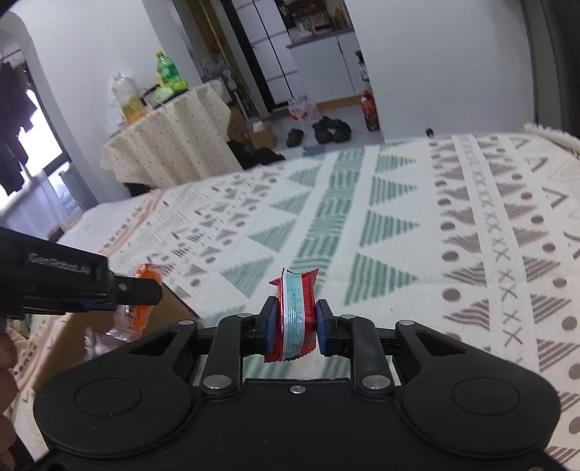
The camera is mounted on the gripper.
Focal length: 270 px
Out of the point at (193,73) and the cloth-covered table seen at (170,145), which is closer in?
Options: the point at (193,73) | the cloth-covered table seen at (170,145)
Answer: the cloth-covered table seen at (170,145)
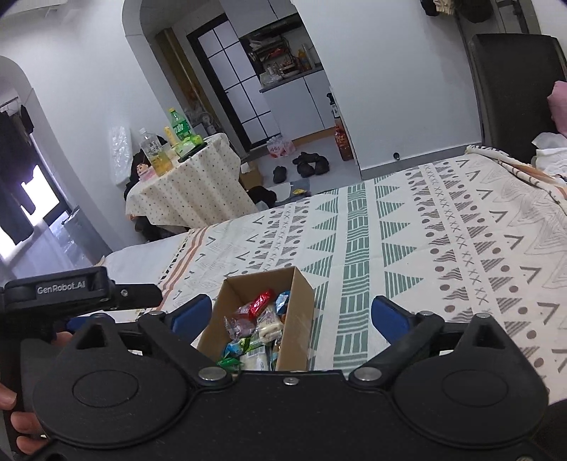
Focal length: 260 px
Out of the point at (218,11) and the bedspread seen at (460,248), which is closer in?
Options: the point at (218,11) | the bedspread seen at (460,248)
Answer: the bedspread seen at (460,248)
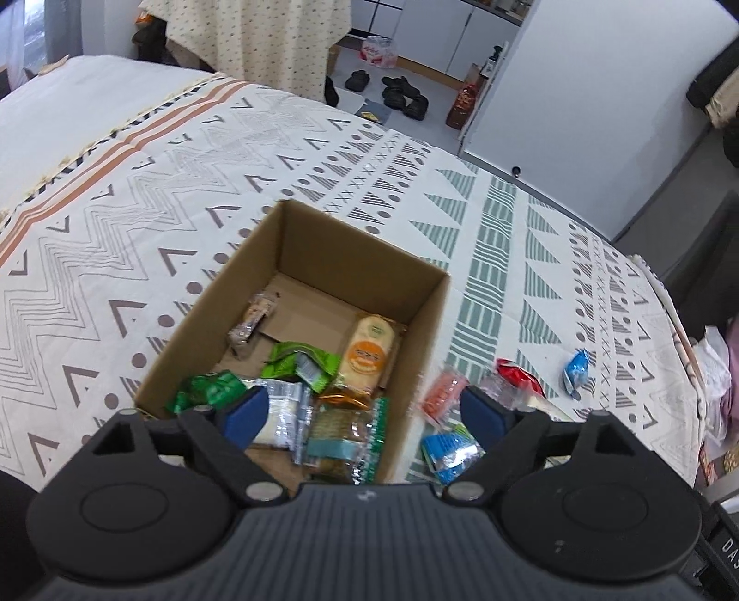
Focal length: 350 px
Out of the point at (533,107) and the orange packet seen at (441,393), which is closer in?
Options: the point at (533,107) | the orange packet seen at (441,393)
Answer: the orange packet seen at (441,393)
